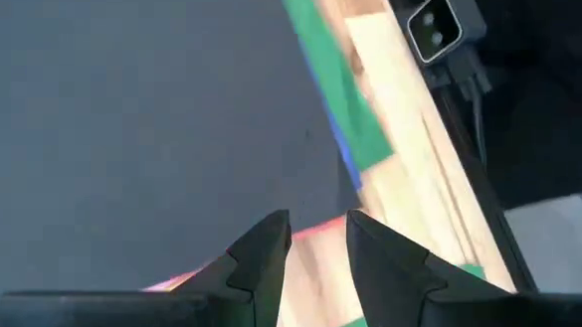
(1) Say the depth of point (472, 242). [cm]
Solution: 25.8 centimetres
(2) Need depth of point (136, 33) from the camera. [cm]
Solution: 22.7 centimetres
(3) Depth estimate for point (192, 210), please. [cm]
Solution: 21.1 centimetres
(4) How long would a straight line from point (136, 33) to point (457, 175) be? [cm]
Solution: 27.1 centimetres
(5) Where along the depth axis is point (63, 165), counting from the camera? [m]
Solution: 0.198 metres
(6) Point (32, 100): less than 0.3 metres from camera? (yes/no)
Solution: yes
